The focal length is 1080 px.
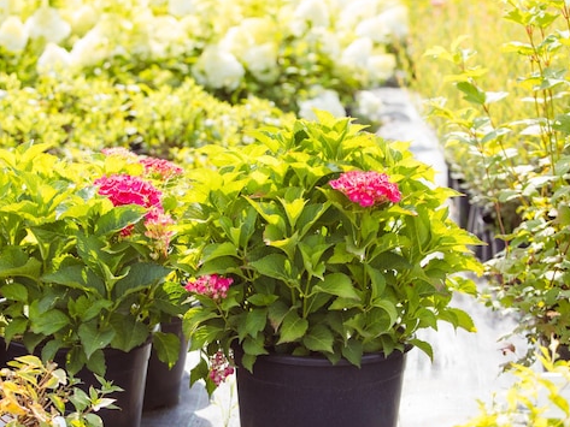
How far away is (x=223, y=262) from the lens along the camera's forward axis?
2826mm

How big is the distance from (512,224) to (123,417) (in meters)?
2.64

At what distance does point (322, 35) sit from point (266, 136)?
416cm

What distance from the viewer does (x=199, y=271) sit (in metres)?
2.82

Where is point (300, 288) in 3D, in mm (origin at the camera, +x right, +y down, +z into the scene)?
(40, 193, 2794)

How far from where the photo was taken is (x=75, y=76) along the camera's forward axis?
5789 mm

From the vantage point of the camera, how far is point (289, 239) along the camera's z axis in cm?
272

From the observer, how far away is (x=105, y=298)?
9.32 ft

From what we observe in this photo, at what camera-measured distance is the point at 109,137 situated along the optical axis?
497 cm

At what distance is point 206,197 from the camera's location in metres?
2.91

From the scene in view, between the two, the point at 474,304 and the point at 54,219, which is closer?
the point at 54,219

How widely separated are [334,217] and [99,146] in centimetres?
230

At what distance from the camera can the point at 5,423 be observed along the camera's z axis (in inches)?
103

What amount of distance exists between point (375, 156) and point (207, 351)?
0.70 metres

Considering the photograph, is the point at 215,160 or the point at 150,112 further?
the point at 150,112

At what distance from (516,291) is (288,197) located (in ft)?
3.19

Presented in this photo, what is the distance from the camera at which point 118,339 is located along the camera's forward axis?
2.89 m

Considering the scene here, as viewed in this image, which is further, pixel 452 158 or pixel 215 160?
pixel 452 158

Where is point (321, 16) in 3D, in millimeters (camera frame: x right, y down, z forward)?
(237, -1299, 7095)

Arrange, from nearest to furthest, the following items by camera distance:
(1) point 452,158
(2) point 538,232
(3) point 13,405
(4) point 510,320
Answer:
(3) point 13,405, (2) point 538,232, (4) point 510,320, (1) point 452,158

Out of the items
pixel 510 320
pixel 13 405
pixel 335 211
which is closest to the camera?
pixel 13 405

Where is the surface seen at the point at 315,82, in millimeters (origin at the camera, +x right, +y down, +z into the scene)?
(193, -841, 6917)

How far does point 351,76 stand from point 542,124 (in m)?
3.95
